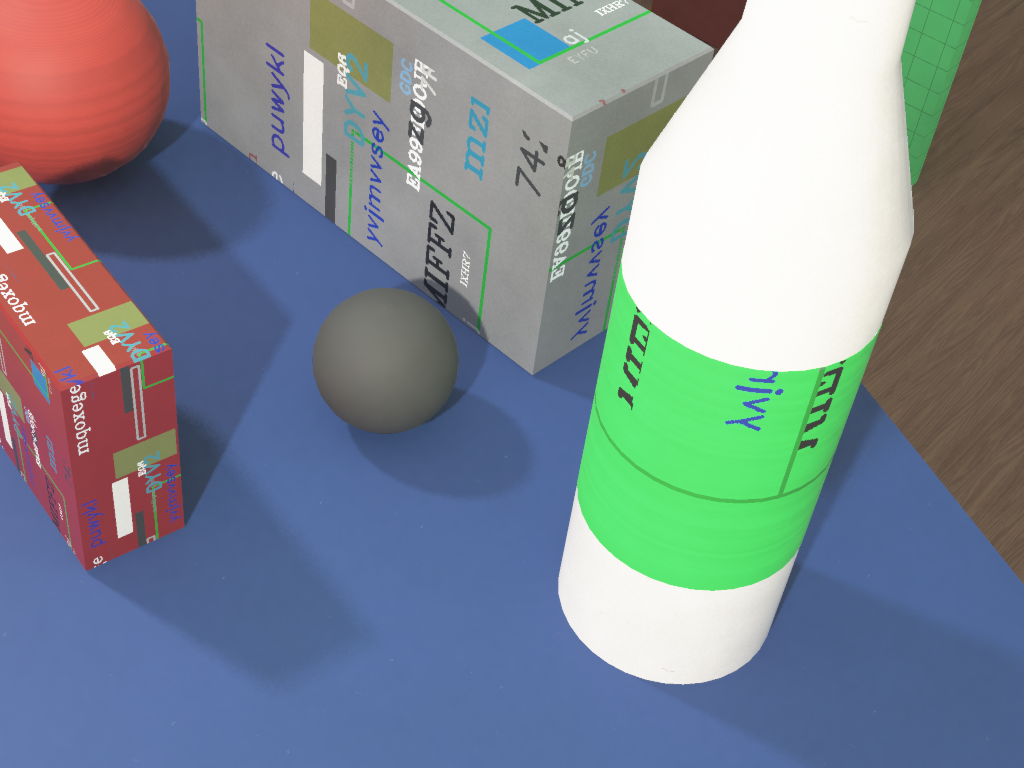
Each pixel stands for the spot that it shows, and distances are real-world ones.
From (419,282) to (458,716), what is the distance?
16.5cm

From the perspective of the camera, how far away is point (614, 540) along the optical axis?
1.239 feet

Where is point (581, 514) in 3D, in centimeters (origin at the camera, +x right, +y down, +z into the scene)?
(1.8, 3.3, 39.1)

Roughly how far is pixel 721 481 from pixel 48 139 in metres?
0.259

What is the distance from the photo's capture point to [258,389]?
466mm

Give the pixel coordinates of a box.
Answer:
[82, 385]

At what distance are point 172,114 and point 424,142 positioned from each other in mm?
138

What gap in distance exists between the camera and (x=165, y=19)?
0.606 m

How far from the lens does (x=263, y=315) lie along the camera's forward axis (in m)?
0.489

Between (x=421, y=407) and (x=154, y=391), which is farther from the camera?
(x=421, y=407)

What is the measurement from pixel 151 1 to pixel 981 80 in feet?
7.782

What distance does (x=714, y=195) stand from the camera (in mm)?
306

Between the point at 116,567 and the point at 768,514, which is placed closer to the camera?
the point at 768,514

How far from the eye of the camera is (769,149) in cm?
29.8

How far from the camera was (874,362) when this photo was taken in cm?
216.4

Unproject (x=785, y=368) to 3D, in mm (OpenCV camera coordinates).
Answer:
(58, -3, 324)

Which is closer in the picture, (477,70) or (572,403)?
(477,70)

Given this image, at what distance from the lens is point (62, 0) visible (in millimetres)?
484
